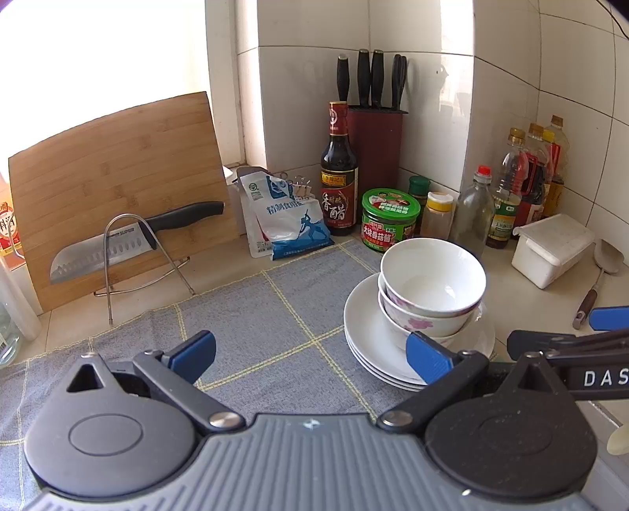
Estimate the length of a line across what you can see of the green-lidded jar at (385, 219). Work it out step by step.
True size ≈ 9.1 cm
Edge pixels: (362, 219), (415, 221)
Apparent size = √((415 − 362)² + (221 − 219)²) = 53 px
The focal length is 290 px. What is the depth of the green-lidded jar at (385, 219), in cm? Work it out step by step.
Depth = focal length × true size / apparent size = 290 × 9.1 / 53 = 49.8 cm
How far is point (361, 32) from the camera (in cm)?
45.8
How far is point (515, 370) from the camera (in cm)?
7.2
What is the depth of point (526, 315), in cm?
35.7
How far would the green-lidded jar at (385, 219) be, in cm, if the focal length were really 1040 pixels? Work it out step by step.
Depth = focal length × true size / apparent size = 1040 × 9.1 / 53 = 178.6 cm
